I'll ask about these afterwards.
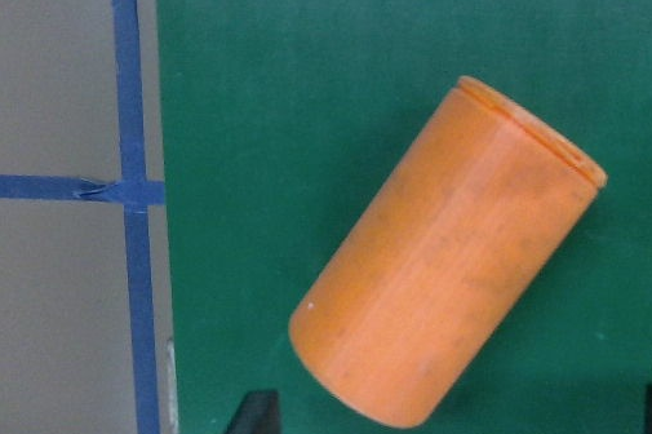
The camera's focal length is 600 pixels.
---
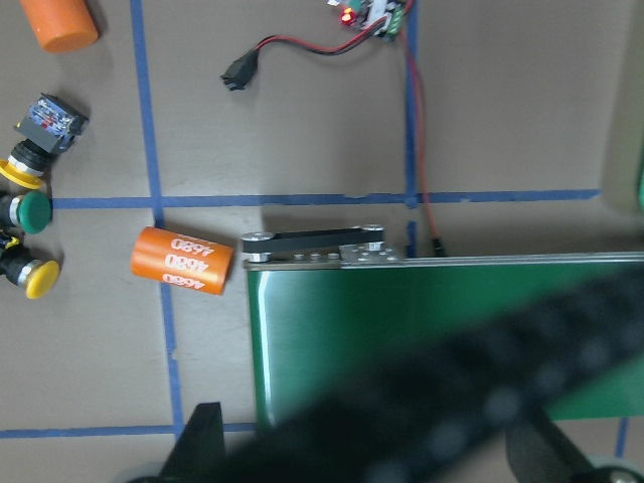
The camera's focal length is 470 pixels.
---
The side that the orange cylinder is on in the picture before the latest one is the right.
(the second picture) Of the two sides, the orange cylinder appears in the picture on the left.
